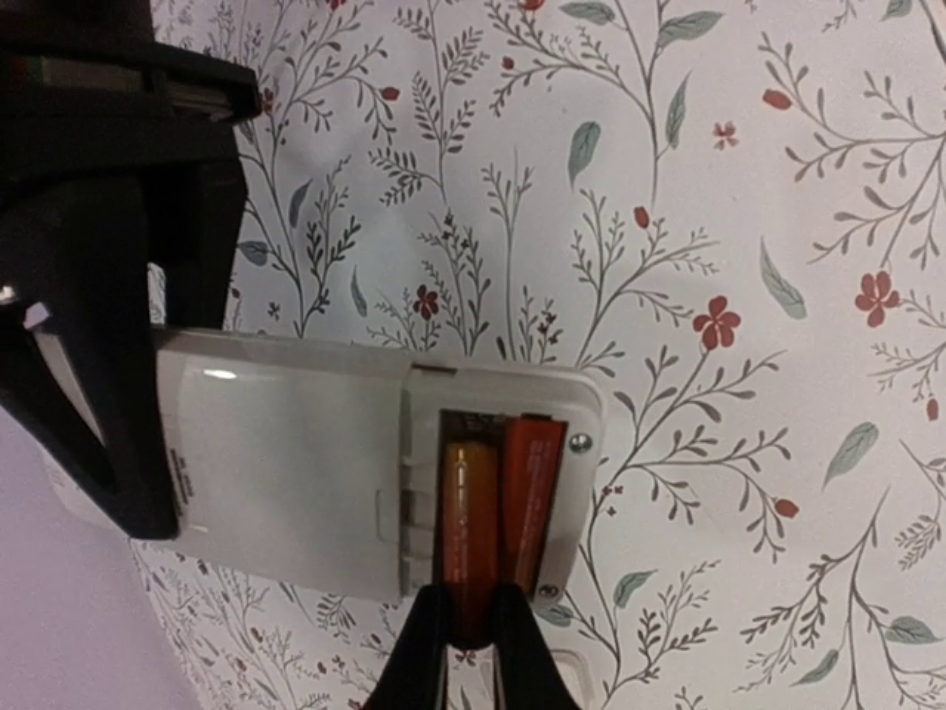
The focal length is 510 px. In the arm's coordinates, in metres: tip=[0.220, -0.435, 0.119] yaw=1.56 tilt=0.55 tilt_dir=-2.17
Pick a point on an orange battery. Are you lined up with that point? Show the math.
Orange battery: at (534, 440)
Going straight down, the gripper lands at: (470, 608)
Gap right in the picture ≈ 0.012 m
Gap up in the picture ≈ 0.038 m
Picture right, in the arm's axes = (cos(yaw), sin(yaw)) = (cos(1.56), sin(1.56)) = (0.011, 1.000)
Picture up, in the arm's axes = (-sin(yaw), cos(yaw)) = (-1.000, 0.011)
Move = gap right · picture right + gap up · picture up = 0.012 · (0.011, 1.000) + 0.038 · (-1.000, 0.011) = (-0.038, 0.012) m
Target = tip + move = (0.220, -0.435) + (-0.038, 0.012) = (0.182, -0.423) m
Length of the move = √((-0.038)² + 0.012²) = 0.040 m
Lined up (within 0.02 m)? 0.040 ≥ 0.02, so no
